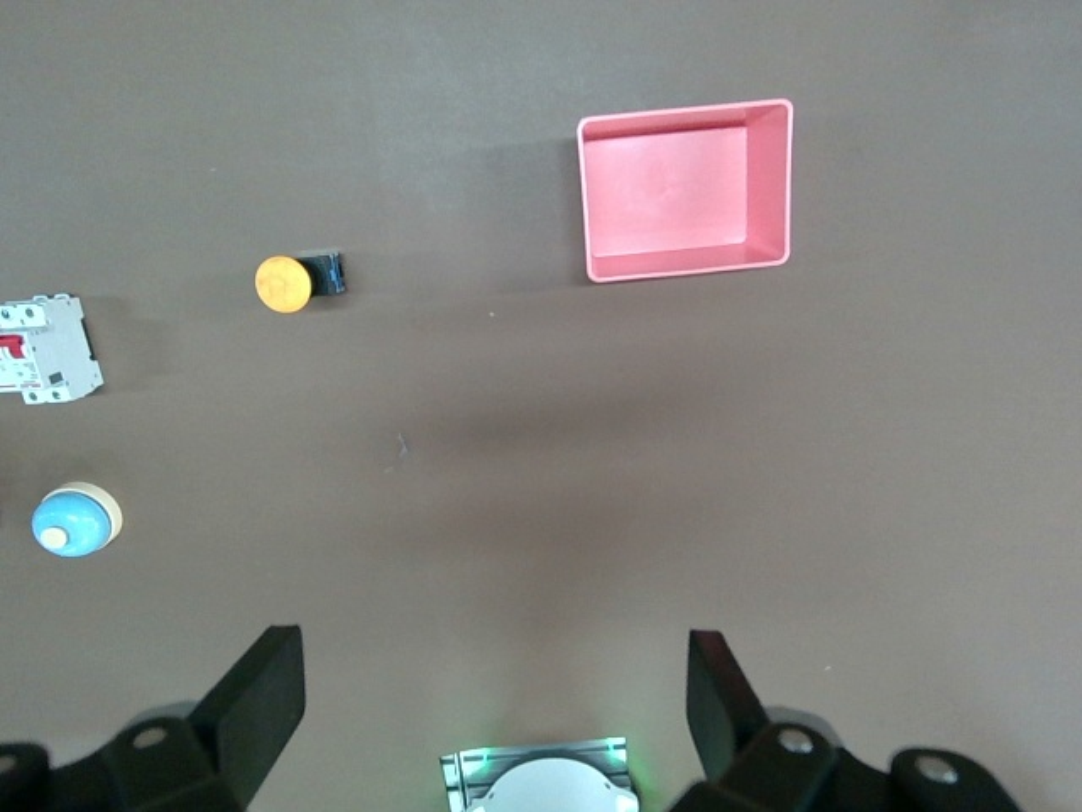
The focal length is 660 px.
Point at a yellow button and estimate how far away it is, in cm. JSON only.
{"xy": [283, 283], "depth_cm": 44.7}
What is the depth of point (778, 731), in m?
0.108
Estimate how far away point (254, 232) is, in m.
0.511
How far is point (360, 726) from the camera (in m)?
0.671
